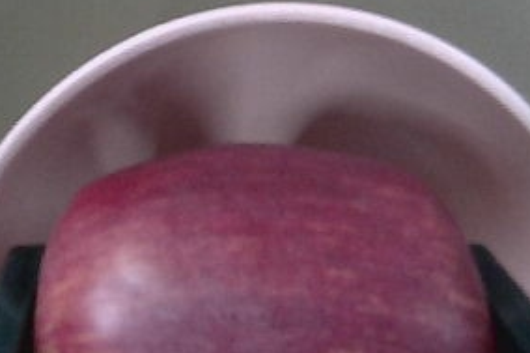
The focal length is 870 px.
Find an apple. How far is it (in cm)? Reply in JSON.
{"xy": [265, 350], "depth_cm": 12.0}
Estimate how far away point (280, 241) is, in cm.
12.8
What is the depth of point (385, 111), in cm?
16.9
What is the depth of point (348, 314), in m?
0.123
